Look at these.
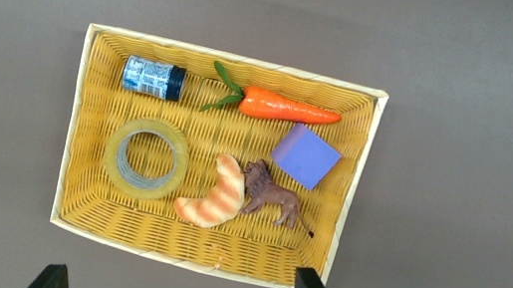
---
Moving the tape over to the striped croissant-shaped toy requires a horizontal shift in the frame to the right.
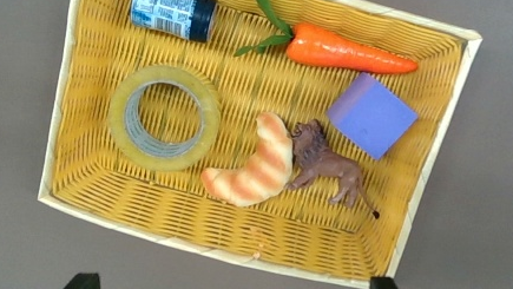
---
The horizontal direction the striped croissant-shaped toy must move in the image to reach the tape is left.
